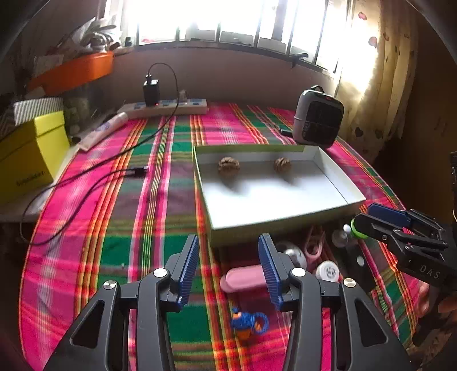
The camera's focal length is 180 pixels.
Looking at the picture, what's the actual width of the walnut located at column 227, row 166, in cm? 3.0 cm, roughly.
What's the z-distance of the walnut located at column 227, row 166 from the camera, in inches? Its depth is about 9.5 in.
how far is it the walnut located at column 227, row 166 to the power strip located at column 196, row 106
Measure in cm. Around 27.5 cm.
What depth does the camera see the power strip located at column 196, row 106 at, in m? About 0.418 m.
